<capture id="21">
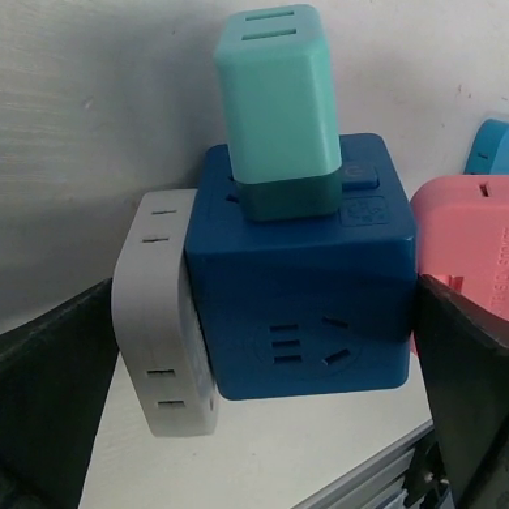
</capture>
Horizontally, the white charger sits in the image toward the left.
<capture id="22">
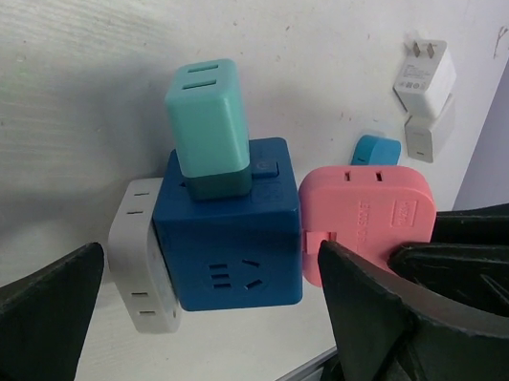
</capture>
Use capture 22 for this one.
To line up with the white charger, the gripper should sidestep left.
